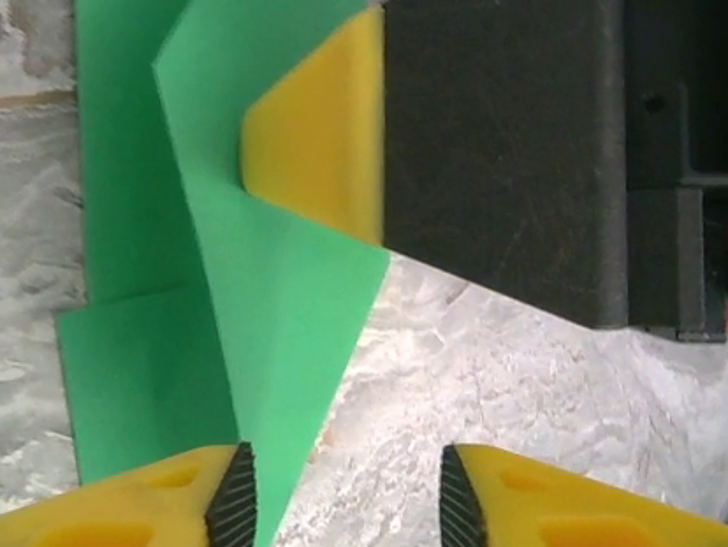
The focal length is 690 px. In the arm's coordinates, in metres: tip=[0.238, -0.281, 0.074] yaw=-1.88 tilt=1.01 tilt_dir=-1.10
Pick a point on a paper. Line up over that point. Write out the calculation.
Paper: pixel (166, 319)
Going straight down, the gripper lands at: (111, 444)
Error right in the picture ≈ 0.011 m
Error up in the picture ≈ 0.025 m
Picture right, in the arm's axes = (cos(yaw), sin(yaw)) = (cos(-1.88), sin(-1.88)) = (-0.304, -0.953)
Picture up, in the arm's axes = (-sin(yaw), cos(yaw)) = (0.953, -0.304)
Move = error right × picture right + error up × picture up = 0.011 × (-0.304, -0.953) + 0.025 × (0.953, -0.304) = (0.020, -0.018) m
Goal = tip + move = (0.238, -0.281) + (0.020, -0.018) = (0.258, -0.299) m
Distance to move = √(0.020² + (-0.018)²) = 0.027 m
Lined up already (within 0.02 m)? 0.027 ≥ 0.02, so no
